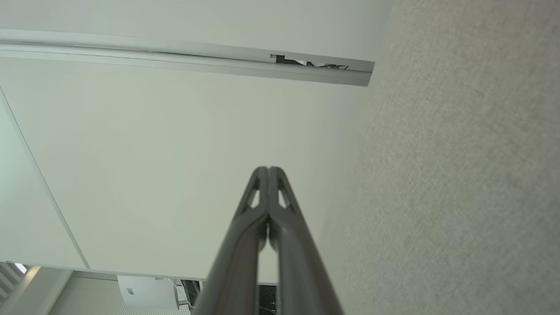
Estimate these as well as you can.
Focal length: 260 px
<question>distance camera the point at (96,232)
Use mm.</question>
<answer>1022</answer>
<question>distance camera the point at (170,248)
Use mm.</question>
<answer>1089</answer>
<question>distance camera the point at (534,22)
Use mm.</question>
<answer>133</answer>
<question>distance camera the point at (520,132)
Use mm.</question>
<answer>138</answer>
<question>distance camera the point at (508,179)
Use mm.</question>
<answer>142</answer>
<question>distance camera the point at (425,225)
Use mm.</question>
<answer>205</answer>
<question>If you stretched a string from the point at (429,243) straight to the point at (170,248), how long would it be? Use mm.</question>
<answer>1115</answer>
